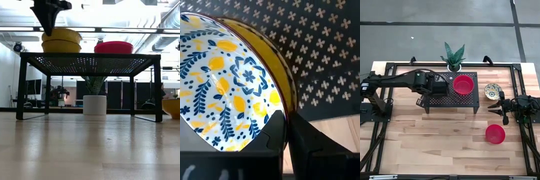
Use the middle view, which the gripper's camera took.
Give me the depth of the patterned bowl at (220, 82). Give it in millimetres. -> 162
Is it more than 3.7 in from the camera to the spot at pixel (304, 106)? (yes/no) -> Yes.
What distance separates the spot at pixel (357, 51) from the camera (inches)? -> 5.7
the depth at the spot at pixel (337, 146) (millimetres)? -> 61
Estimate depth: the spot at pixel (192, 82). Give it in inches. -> 6.2
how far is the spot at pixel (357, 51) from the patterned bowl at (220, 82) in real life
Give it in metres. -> 0.133
